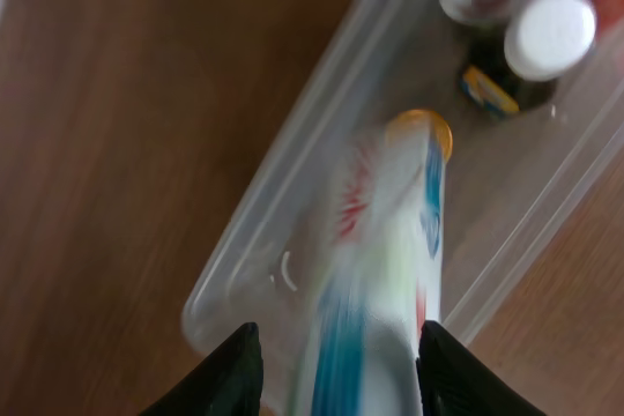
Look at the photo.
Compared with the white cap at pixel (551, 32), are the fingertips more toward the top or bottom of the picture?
bottom
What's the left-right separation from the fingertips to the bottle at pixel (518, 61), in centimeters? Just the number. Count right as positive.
+7.2
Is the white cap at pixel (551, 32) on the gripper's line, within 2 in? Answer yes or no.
no
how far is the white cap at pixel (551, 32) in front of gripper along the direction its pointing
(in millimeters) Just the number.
88
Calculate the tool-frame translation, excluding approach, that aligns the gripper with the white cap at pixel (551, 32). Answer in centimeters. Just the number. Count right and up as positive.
+8.1, +7.0
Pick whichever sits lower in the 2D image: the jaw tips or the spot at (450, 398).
the spot at (450, 398)
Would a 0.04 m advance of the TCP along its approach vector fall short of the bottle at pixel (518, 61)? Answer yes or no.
yes
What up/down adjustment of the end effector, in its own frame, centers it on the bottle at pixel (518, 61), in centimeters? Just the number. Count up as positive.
+5.9
